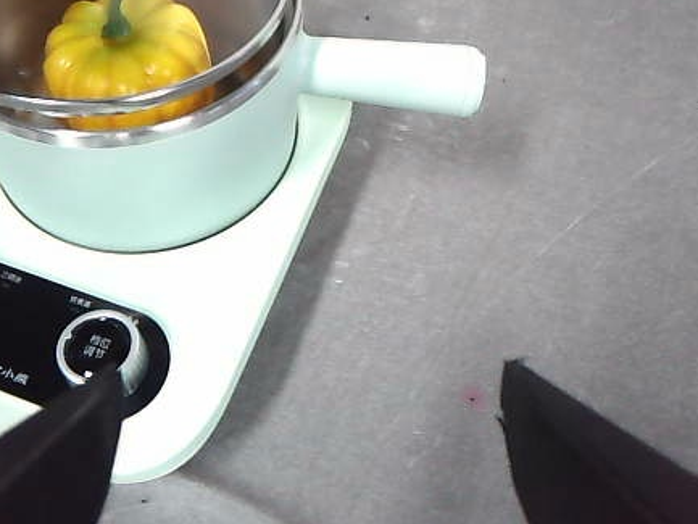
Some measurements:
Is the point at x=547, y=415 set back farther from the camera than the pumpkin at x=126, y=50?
no

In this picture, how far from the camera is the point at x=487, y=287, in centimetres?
40.0cm

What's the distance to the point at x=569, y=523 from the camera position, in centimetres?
9.9cm

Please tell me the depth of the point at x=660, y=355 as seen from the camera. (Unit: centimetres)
38.7cm

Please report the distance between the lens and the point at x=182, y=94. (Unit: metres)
0.253m

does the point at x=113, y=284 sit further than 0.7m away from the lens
no

